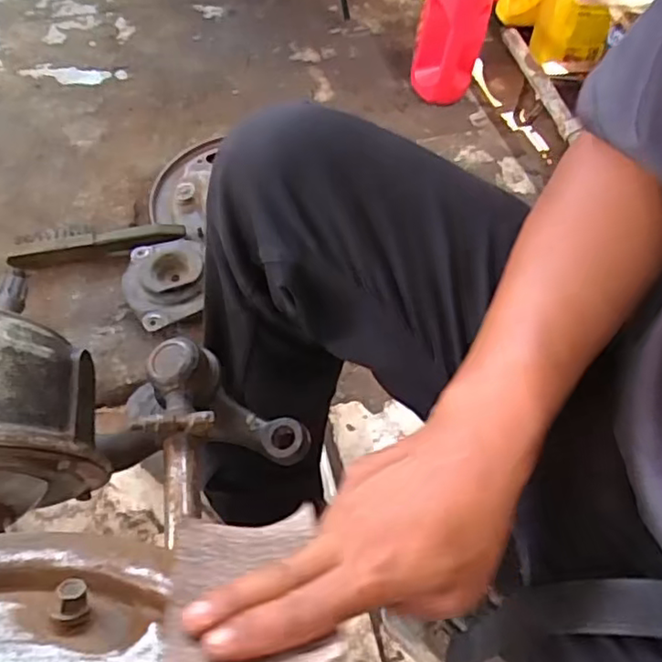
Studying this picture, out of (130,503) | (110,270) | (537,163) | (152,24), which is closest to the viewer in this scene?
(130,503)

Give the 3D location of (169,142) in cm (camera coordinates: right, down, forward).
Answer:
(-27.2, -31.8, 101.3)

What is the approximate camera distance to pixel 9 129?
3.206 ft

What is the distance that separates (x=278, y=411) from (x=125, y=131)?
2.282 ft

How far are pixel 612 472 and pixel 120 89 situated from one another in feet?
3.390

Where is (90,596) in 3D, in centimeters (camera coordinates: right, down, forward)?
(-12.3, 13.4, 33.0)

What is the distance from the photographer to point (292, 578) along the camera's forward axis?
314 mm

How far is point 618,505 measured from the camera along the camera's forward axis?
35.0cm

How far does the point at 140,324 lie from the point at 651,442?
2.090 ft

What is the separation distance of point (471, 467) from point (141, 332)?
58.5 cm

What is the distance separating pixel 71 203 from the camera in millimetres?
923

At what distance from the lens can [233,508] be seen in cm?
61.1

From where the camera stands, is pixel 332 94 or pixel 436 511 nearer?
pixel 436 511

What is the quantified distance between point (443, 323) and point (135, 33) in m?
1.048

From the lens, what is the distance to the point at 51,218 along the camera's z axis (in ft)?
3.039

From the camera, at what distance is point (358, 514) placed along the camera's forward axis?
32.0 cm

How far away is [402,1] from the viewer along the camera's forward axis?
1.272 m

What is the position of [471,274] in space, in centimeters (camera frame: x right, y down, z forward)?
(9.1, -3.8, 40.2)

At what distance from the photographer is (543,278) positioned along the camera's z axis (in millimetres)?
332

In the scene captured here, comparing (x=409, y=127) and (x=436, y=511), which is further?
(x=409, y=127)

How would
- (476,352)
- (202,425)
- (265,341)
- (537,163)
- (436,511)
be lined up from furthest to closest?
(537,163), (265,341), (202,425), (476,352), (436,511)

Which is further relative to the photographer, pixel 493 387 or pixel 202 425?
pixel 202 425

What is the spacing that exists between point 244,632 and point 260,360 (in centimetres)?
24.0
